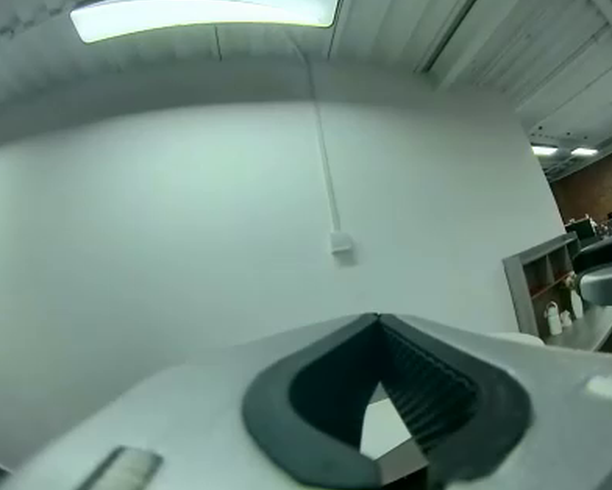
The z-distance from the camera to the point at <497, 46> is 99.0 centimetres.
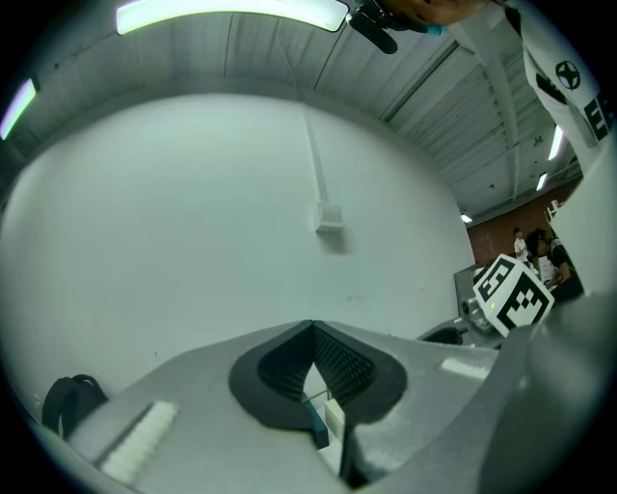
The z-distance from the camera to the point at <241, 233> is 37.1 centimetres.
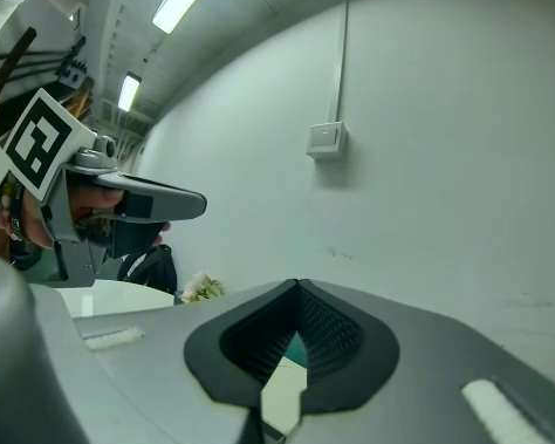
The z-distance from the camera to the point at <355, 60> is 37.4 centimetres.
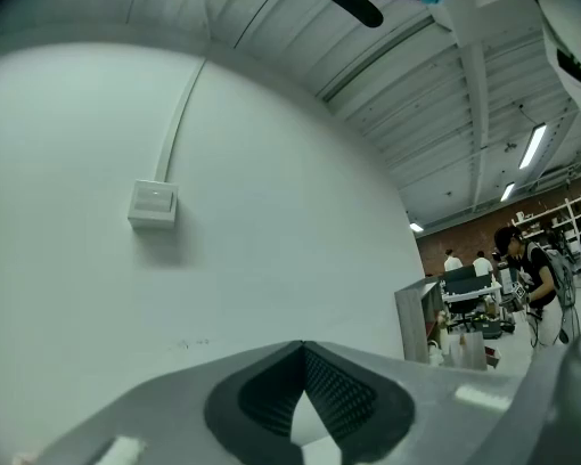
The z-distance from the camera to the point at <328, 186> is 74.6 centimetres.
